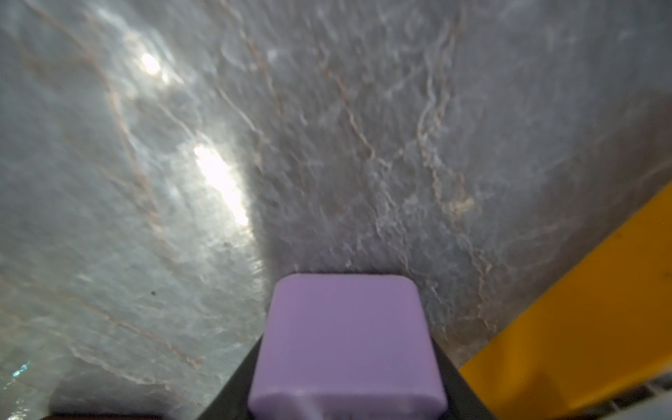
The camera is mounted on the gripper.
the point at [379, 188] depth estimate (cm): 6.2
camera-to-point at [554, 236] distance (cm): 7.8
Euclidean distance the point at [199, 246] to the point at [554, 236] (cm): 11.3
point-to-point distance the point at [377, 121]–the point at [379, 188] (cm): 1.6
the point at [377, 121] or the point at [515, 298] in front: point at [377, 121]
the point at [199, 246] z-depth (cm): 6.8
